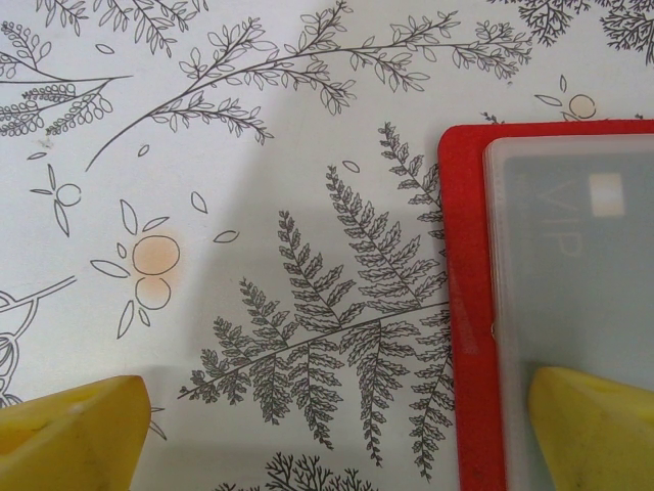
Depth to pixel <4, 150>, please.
4.4 in
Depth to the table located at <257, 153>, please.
4.4 in
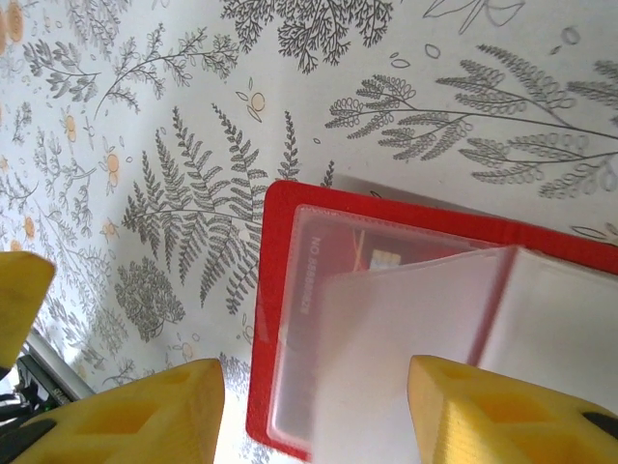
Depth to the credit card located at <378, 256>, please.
4.6 in
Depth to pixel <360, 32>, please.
4.9 in
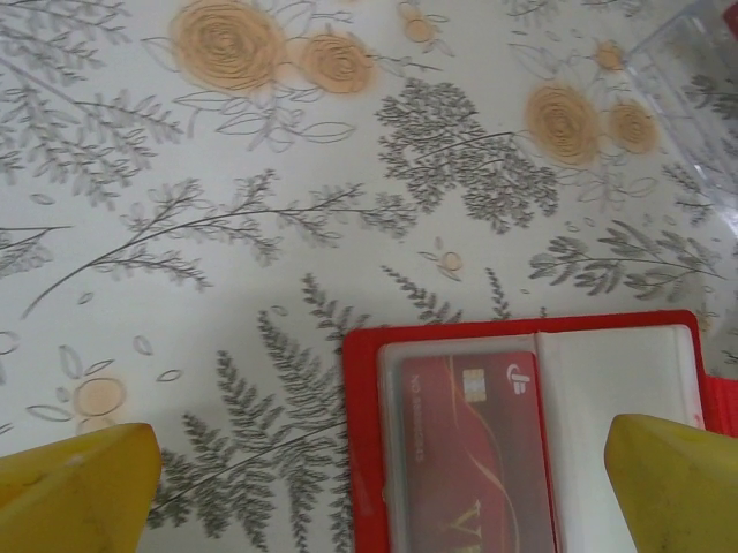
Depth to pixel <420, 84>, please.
7.4 in
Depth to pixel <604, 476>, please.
6.6 in
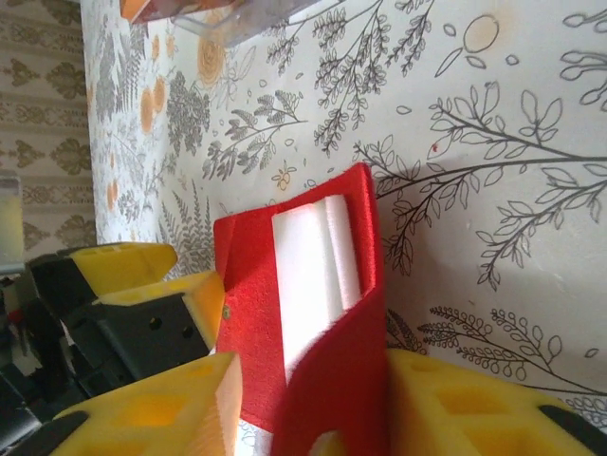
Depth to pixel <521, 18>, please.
3.3 in
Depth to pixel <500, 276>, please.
3.6 in
